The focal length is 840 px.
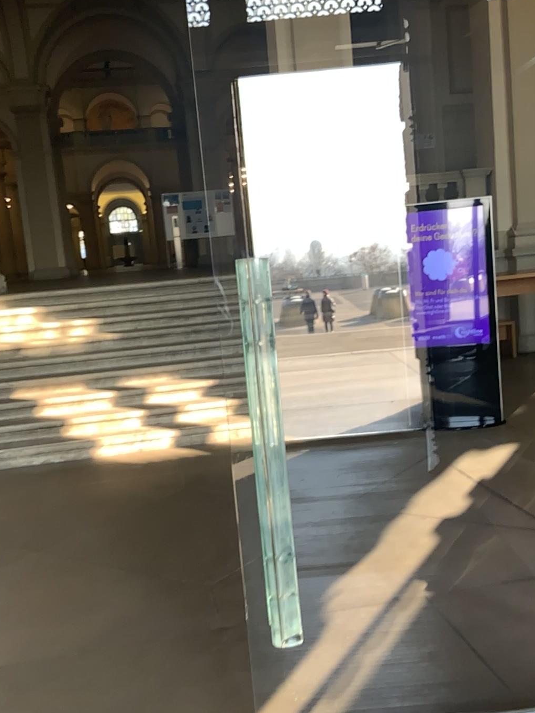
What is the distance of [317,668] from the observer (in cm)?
309

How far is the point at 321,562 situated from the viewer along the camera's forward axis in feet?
13.6

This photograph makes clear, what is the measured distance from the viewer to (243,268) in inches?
95.6

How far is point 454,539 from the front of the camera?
4225mm

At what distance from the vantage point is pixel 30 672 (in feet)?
10.7

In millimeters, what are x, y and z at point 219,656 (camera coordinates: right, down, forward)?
(-186, 1164, 3260)

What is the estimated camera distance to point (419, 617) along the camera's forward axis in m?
3.44

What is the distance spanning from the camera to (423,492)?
4.96m

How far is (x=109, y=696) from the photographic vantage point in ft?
9.95

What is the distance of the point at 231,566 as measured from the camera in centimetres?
419
